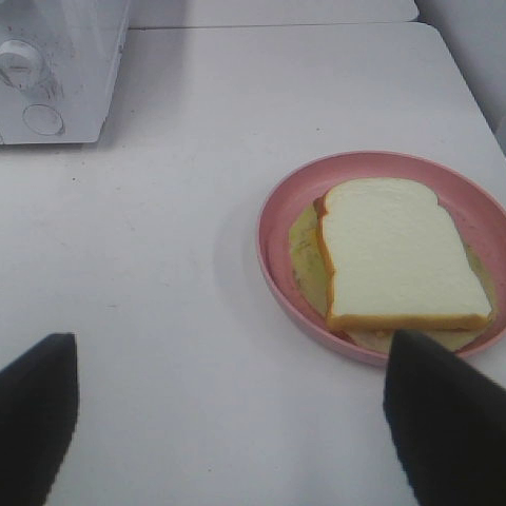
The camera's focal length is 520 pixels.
Input: Which direction and how far sideways to align the fingertips with the round pink plate at pixel x=266, y=239, in inches? Number only. Positive means right.
Output: 1.4
Input: Which direction and how far sideways to align the fingertips with the sandwich at pixel x=401, y=253, in inches? Number only. Use signs: + is right.
Output: 5.1
Input: How far forward must the end effector still travel before its fingertips draw even with the sandwich at pixel x=401, y=253, in inches? Number only.
Output: 9.9
Input: How far is it, along the gripper's heading, from the fingertips to the round pink plate at pixel x=266, y=239, in inches? Number only.
Output: 12.0
